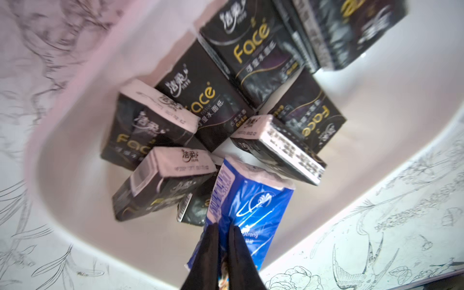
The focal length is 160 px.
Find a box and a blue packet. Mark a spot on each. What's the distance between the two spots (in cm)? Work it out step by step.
Box: pixel (174, 169), depth ≈ 9.4 cm
Blue packet: pixel (252, 194), depth ≈ 9.0 cm
Offset across the image ≈ 4.6 cm
Depth offset = 9.4 − 9.0 = 0.4 cm
Distance = √(offset across the image² + depth offset²) = √(4.6² + 0.4²) = 4.6 cm
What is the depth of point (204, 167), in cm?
11.3
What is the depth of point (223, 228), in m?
0.09
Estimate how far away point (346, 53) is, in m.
0.10
